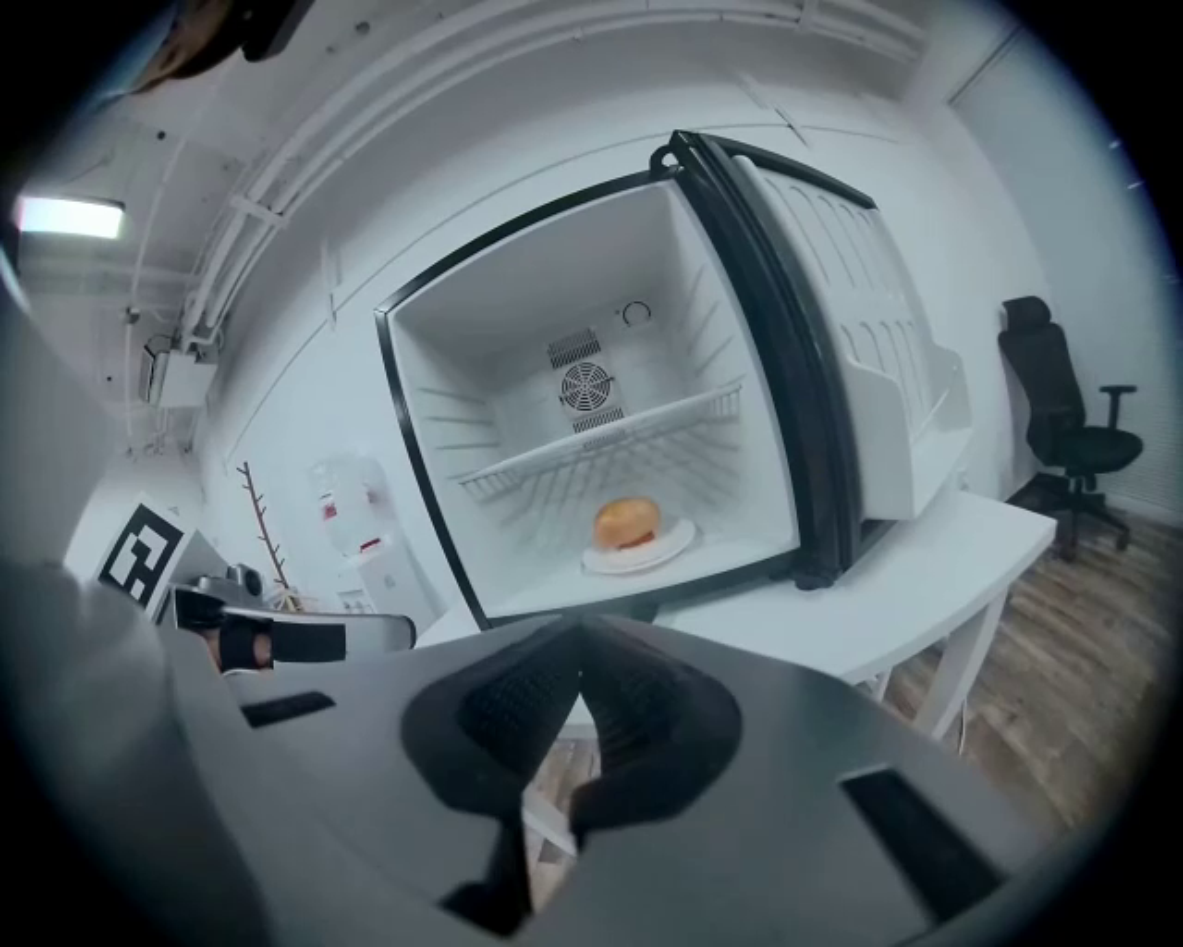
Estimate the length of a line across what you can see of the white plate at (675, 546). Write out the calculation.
Actual size ≈ 15.2 cm
Edges: (583, 571), (697, 533)
Size in pixels = √((697 − 583)² + (571 − 533)²) = 120 px
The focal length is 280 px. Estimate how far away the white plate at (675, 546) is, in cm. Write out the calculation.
Depth = focal length × actual size / size in pixels = 280 × 15.2 / 120 = 35.5 cm
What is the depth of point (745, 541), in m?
0.29
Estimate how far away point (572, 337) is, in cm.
45.8
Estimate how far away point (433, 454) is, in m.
0.32
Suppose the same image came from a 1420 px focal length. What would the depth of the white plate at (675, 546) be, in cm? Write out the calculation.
Depth = focal length × actual size / size in pixels = 1420 × 15.2 / 120 = 179.9 cm
